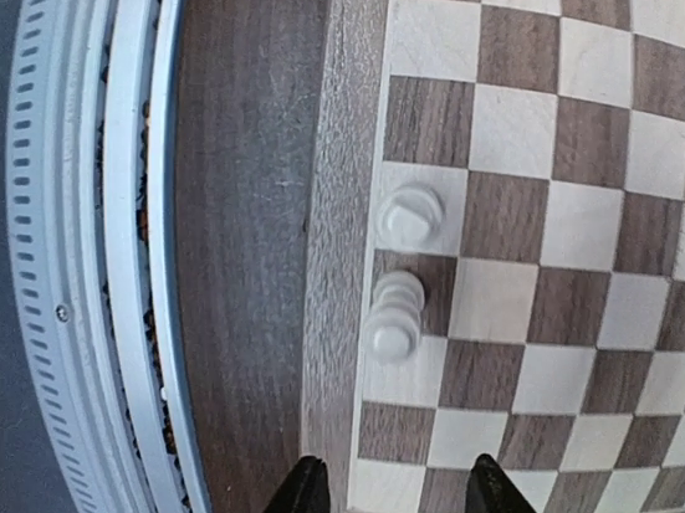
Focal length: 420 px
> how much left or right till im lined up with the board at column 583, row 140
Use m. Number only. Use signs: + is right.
0.067
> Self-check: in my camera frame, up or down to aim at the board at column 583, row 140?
up
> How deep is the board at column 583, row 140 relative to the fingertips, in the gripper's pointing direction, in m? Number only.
0.077
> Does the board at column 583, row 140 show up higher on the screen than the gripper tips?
yes
